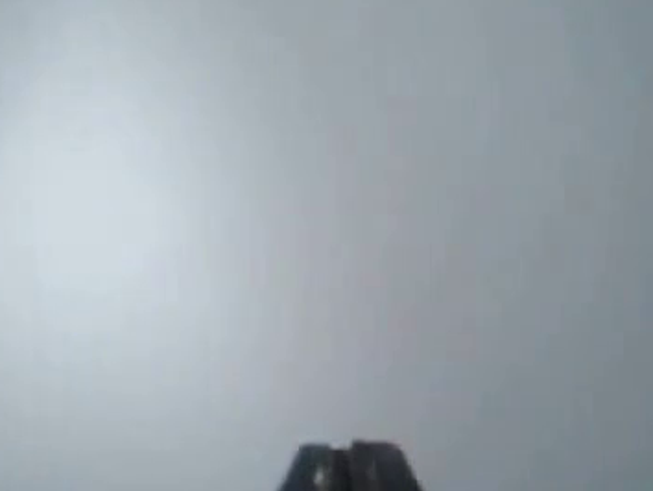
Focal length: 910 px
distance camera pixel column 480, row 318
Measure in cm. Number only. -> 48.8
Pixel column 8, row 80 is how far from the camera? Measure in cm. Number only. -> 55.2
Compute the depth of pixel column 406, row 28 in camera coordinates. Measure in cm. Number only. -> 49.8
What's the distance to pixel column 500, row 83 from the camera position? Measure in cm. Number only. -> 48.6
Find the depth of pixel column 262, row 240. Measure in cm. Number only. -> 51.6
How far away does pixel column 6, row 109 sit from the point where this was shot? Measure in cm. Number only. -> 55.2
